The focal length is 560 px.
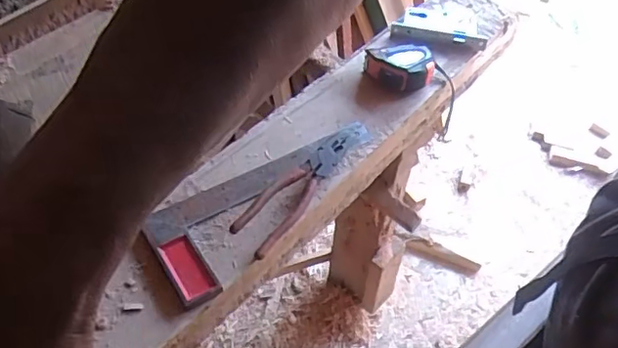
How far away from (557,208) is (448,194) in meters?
0.311

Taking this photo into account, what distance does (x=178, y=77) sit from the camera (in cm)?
20.0

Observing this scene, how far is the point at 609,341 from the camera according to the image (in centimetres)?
34.0

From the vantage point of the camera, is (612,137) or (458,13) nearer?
(458,13)

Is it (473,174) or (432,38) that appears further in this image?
(473,174)

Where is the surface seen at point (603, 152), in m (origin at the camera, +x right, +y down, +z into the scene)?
(0.861, -0.061, 1.639)

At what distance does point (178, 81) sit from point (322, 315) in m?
1.134

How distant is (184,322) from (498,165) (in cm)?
129.2

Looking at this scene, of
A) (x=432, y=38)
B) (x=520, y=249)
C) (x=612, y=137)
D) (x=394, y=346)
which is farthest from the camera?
(x=612, y=137)

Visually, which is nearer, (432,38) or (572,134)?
(432,38)

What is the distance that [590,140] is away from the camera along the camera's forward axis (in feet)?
5.744

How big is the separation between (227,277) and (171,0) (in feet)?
1.336

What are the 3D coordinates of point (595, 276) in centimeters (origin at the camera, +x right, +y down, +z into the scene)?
(18.9, 6.7, 37.0)

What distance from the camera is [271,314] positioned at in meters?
1.269

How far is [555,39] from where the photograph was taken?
1.873 m

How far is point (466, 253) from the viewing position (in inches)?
55.77

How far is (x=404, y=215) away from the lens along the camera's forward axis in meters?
0.909

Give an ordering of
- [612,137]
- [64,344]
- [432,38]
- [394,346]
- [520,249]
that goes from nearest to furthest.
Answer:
[64,344] < [432,38] < [394,346] < [520,249] < [612,137]

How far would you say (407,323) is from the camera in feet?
4.271

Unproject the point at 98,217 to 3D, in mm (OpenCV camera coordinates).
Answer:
(-67, 14, 178)

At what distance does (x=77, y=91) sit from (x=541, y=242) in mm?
1480

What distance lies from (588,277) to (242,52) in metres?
0.293

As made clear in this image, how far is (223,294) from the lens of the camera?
576 mm
